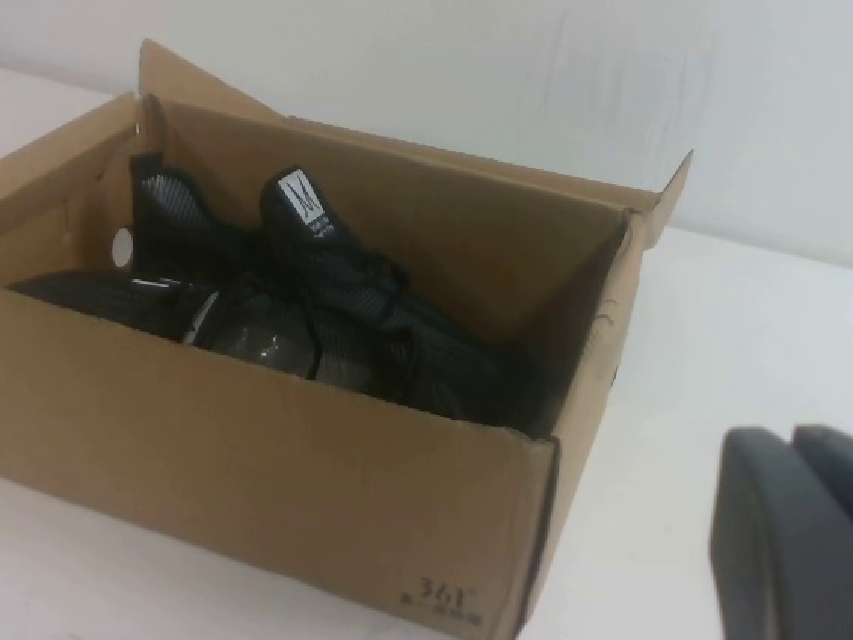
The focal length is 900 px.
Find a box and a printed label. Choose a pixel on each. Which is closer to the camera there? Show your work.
Box: pixel (421, 515), depth ~ 36.0 cm
Printed label: pixel (298, 189), depth ~ 49.9 cm
Depths: 36.0 < 49.9
Closer: box
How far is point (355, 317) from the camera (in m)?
0.483
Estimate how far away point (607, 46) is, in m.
0.700
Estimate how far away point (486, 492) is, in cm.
34.1
